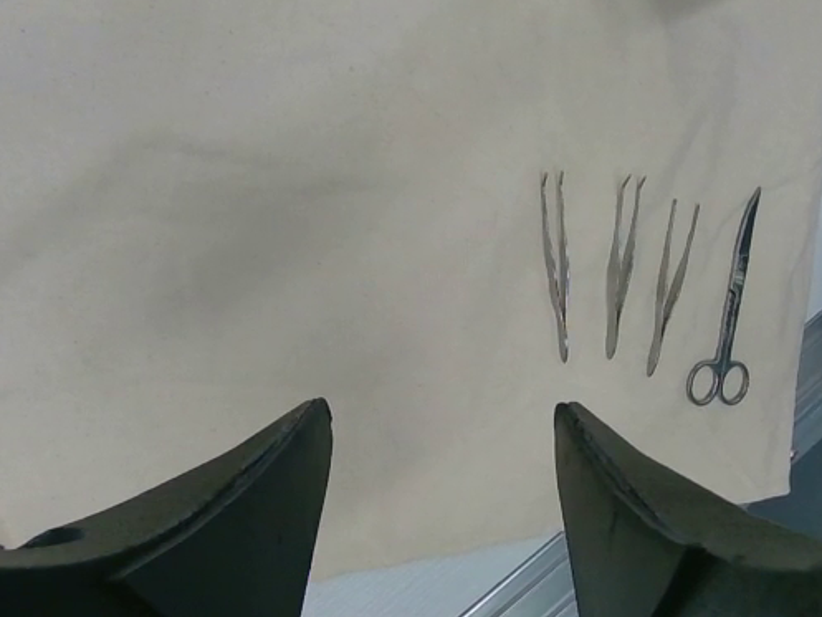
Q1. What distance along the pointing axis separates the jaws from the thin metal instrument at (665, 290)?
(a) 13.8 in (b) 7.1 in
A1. b

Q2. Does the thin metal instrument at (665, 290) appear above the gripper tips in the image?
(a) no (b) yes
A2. b

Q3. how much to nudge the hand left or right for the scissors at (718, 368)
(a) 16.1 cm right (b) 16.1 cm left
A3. a

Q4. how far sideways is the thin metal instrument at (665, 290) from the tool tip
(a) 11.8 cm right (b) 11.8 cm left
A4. a

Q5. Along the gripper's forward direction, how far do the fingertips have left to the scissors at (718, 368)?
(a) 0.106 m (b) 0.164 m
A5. b

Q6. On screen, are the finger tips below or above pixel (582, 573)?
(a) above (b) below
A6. a

